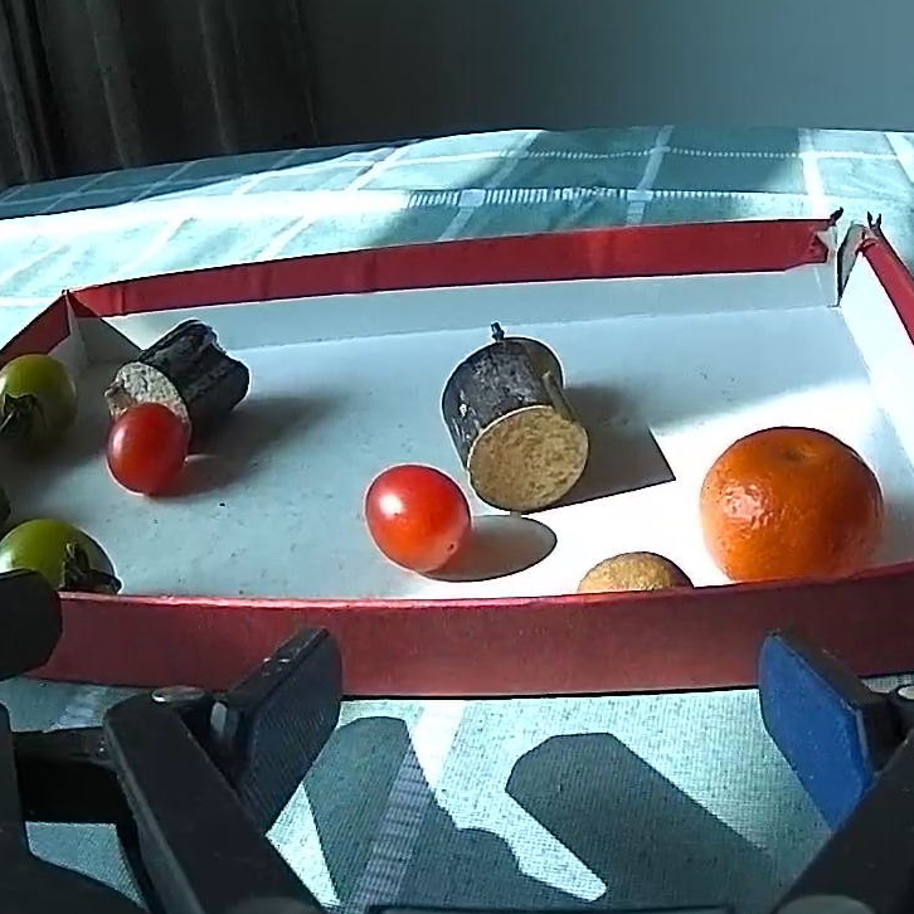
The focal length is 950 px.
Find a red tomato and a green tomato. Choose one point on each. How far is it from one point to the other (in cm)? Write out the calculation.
Red tomato: pixel (418, 515), depth: about 22.9 cm
Green tomato: pixel (54, 549), depth: about 20.9 cm
Difference in the image plane: about 9.1 cm
Depth difference = 22.9 - 20.9 = 2.0 cm
Distance = sqrt(difference in the image plane^2 + depth difference^2) = sqrt(9.1^2 + 2.0^2) = 9.3 cm
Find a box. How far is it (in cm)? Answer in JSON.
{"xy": [690, 334], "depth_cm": 33.7}
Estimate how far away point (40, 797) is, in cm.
7.8
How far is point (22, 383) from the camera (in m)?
0.291
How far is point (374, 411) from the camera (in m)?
0.309
